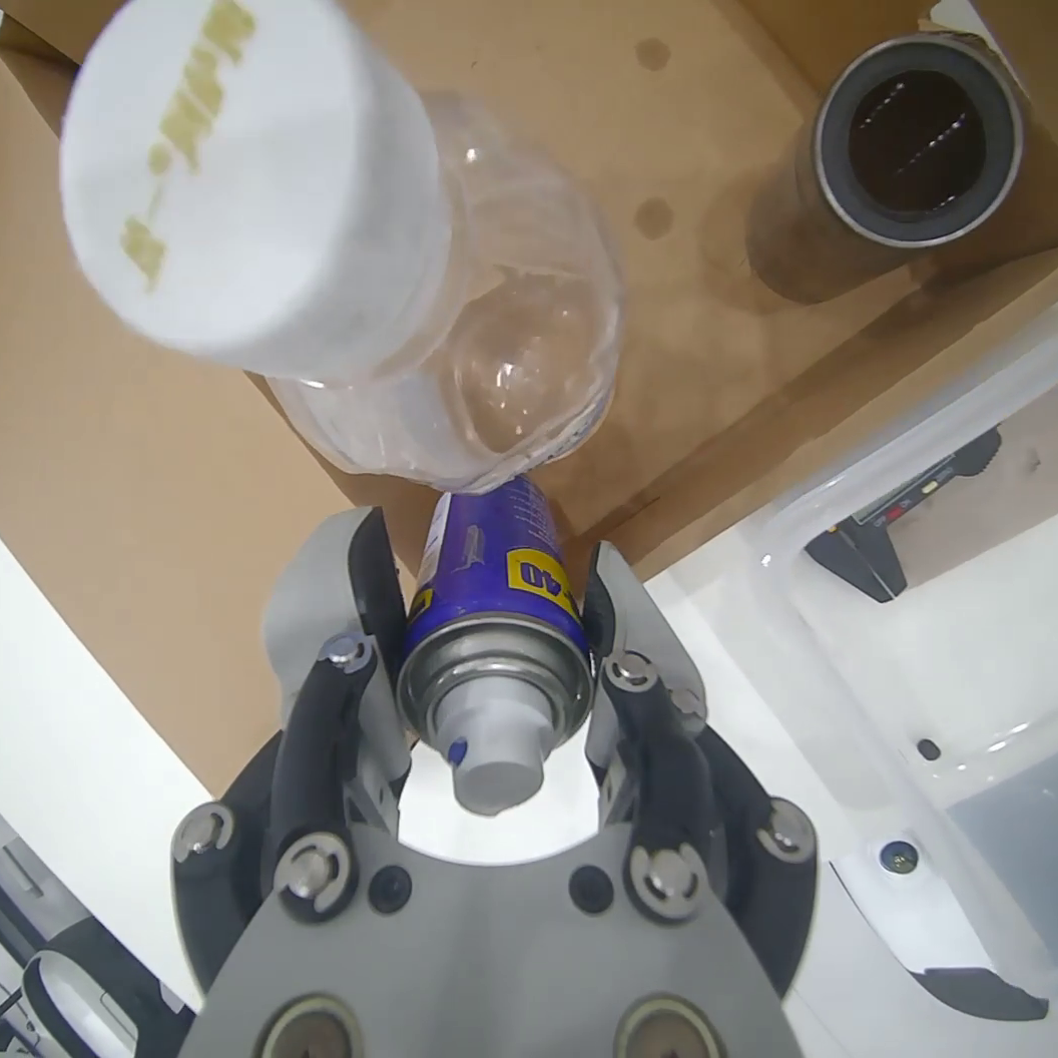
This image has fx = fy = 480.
Identify the one closer to the camera: the dark metal cylinder or the white cap near (497, 736).
1: the dark metal cylinder
2: the white cap
2
Looking at the picture, what's the actual width of the white cap near (497, 736)?
1: 2.2 centimetres
2: 4.5 centimetres
1
I want to know how far the spray can near (493, 684) is from the camera.
1: 35.7 centimetres
2: 18.8 centimetres
3: 9.9 centimetres
3
